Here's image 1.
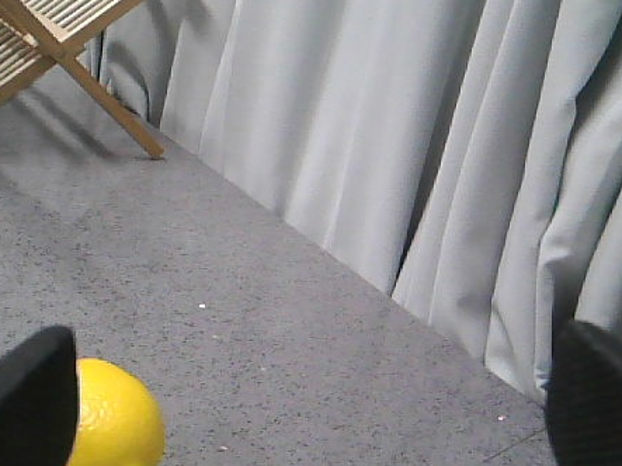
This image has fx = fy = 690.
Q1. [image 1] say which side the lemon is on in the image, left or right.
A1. Left.

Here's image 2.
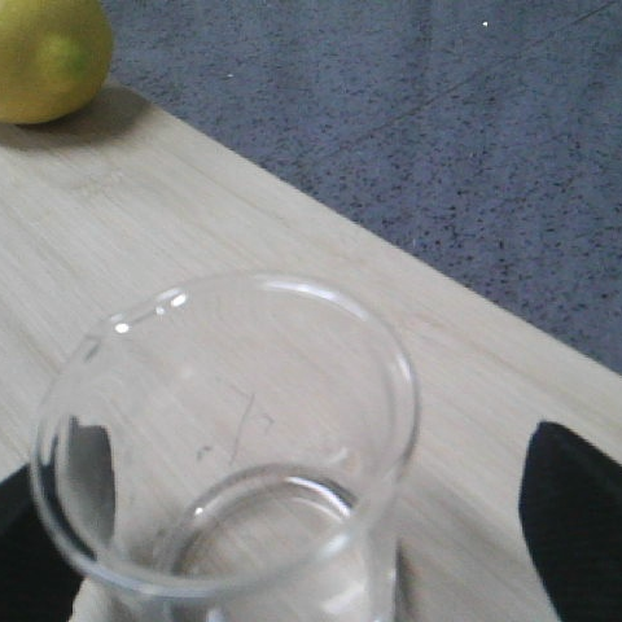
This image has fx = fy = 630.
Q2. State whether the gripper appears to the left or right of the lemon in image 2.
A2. Right.

